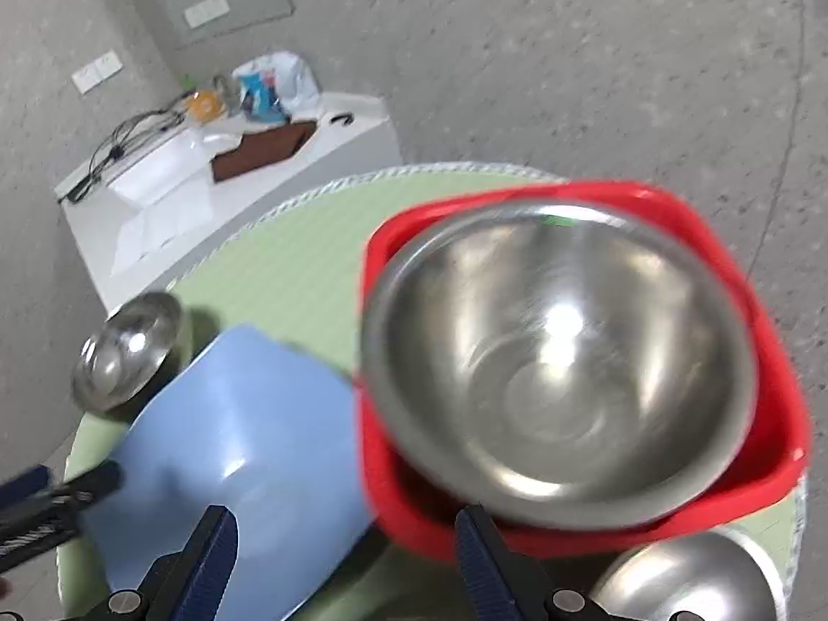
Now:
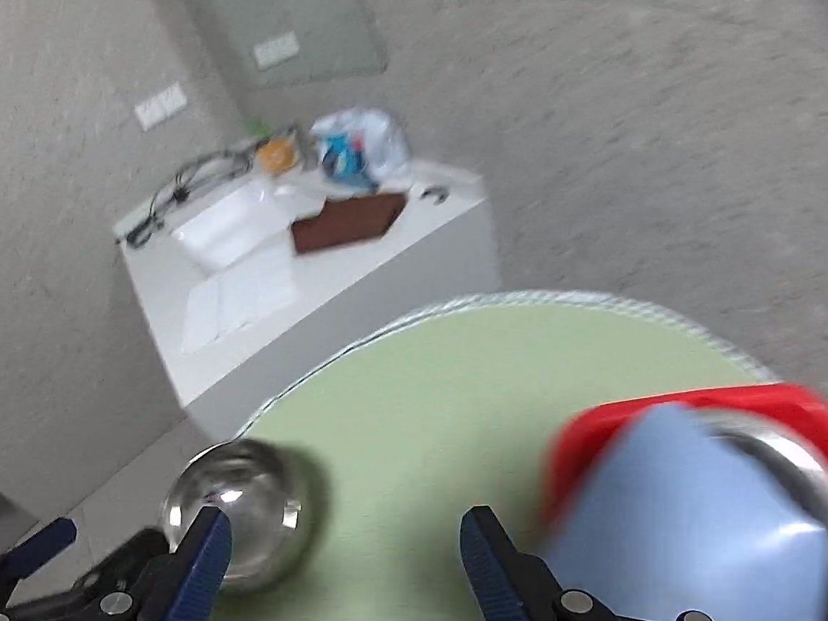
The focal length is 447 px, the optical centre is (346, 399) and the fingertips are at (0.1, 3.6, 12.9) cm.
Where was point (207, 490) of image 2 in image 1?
[115, 338]
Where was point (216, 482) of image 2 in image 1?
[124, 331]
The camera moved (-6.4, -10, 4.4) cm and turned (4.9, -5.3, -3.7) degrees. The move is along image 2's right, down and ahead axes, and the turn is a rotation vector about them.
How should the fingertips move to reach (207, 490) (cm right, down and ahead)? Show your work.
Match in image 1: (115, 338)
Lens distortion: too large to triangulate
Estimated depth ≈ 33.7 cm
Right of the camera ≈ -11.1 cm
Down from the camera ≈ 7.2 cm
Offset = (right, down, depth) - fingertips = (-11.1, 7.2, 33.7) - (0.1, 3.6, 12.9) = (-11.2, 3.6, 20.8) cm
Between the fingers? no
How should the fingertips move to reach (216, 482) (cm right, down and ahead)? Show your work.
Match in image 1: (124, 331)
Lens distortion: too large to triangulate
Estimated depth ≈ 33.6 cm
Right of the camera ≈ -10.2 cm
Down from the camera ≈ 6.5 cm
Offset = (right, down, depth) - fingertips = (-10.2, 6.5, 33.6) - (0.1, 3.6, 12.9) = (-10.3, 2.9, 20.7) cm
Between the fingers? no
